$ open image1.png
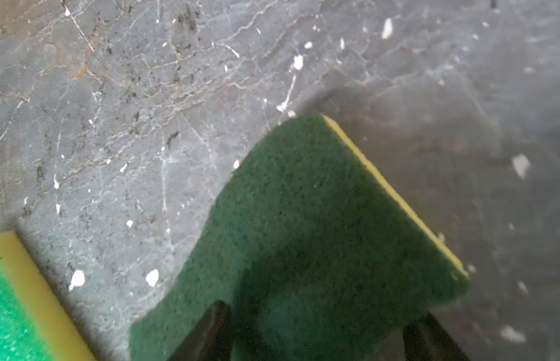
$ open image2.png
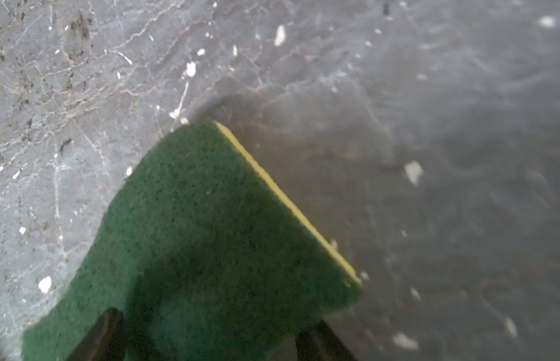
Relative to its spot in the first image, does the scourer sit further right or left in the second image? left
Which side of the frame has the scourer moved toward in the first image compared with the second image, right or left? right
